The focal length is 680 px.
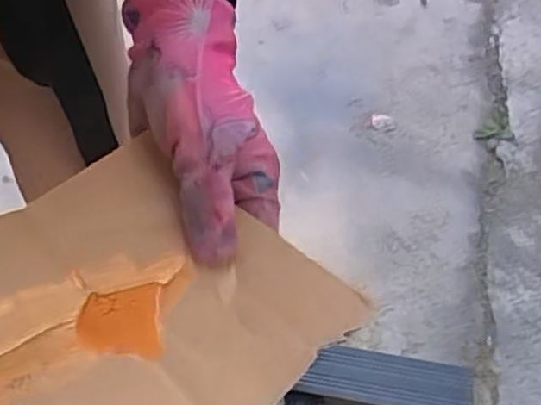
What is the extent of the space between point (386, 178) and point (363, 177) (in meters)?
0.042

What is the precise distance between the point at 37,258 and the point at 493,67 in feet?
4.113

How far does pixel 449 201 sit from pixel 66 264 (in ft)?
3.207

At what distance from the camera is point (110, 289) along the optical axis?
1.012 feet

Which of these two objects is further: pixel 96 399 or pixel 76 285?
pixel 76 285

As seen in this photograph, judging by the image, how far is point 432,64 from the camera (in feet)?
4.650

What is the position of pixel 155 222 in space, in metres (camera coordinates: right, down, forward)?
(-0.056, 0.010, 0.331)

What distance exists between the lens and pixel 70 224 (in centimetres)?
32.6

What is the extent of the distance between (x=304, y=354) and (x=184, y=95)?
0.422 feet

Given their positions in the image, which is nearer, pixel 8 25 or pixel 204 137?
pixel 204 137

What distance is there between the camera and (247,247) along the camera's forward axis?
0.317 meters

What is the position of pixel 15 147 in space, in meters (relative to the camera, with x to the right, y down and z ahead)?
(-0.227, -0.048, 0.613)

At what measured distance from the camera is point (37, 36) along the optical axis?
465mm

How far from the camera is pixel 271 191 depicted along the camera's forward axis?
32.9cm

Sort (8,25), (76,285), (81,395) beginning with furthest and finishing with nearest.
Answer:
(8,25) → (76,285) → (81,395)

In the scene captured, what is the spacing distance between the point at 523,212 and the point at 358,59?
0.469 meters

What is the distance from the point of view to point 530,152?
4.156 ft

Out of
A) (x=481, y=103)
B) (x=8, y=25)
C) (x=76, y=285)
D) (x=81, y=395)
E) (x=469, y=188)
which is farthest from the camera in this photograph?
(x=481, y=103)

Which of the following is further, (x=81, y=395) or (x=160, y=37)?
(x=160, y=37)

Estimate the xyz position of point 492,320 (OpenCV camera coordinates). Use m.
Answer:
(0.352, 0.189, 1.066)

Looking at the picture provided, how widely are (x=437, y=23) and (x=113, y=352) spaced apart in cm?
132.6

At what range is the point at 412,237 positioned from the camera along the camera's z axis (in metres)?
1.162

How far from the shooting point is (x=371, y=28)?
147.8cm
